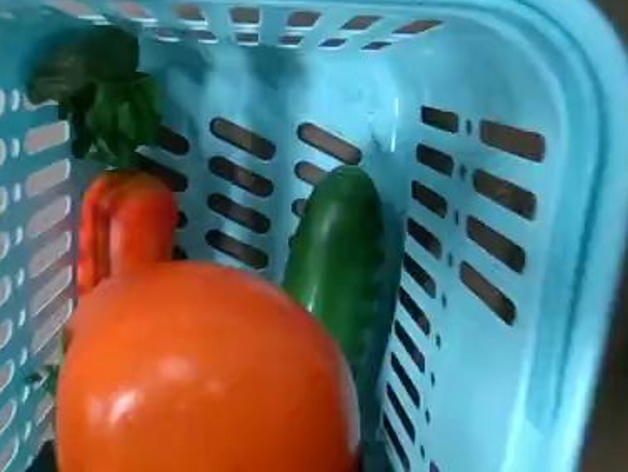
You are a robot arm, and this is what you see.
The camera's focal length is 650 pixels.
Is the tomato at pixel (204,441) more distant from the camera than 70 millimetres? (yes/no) Yes
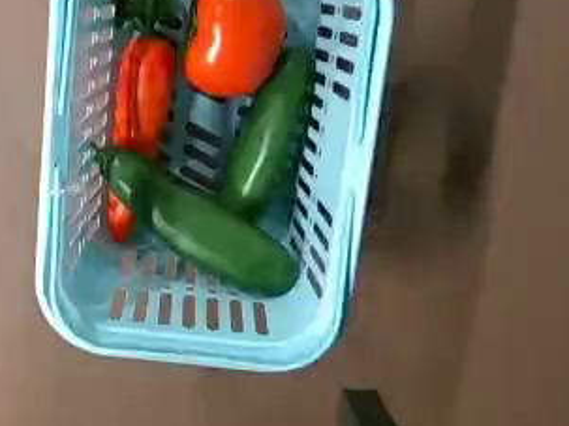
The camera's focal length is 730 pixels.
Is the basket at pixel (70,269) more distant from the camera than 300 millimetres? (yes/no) Yes
